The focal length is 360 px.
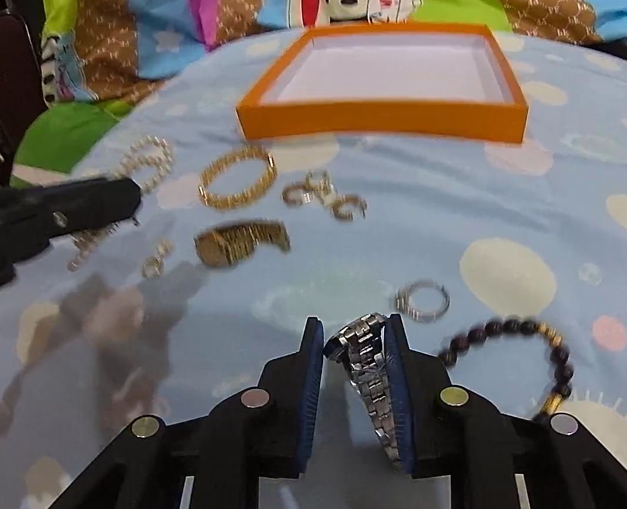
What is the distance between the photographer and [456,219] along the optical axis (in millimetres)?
182

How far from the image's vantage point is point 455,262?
0.545 feet

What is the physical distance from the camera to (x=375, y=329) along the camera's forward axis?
123mm

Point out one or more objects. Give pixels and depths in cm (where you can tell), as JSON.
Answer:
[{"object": "bangle", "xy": [239, 183]}, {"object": "ring", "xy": [423, 303]}, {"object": "silver watch", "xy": [370, 376], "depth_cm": 11.6}, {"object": "dark bead bracelet", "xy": [505, 344]}, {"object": "gold watch band", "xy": [242, 244]}]

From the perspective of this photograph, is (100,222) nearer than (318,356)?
No

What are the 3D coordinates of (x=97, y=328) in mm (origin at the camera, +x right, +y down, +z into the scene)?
(-133, 46, 190)

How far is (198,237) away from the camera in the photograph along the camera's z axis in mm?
201

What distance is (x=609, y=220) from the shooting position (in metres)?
0.16

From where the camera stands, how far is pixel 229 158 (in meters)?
0.27

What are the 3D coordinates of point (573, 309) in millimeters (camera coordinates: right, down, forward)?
(117, 27, 133)

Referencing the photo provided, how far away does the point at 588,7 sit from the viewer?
0.30m

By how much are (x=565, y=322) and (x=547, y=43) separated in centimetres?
40.4

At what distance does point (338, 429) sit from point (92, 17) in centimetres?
76.3

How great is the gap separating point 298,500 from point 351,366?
0.197 ft

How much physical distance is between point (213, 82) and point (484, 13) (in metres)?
0.41

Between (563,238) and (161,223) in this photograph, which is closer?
(563,238)

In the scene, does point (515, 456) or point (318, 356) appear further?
point (318, 356)

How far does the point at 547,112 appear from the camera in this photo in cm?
23.4
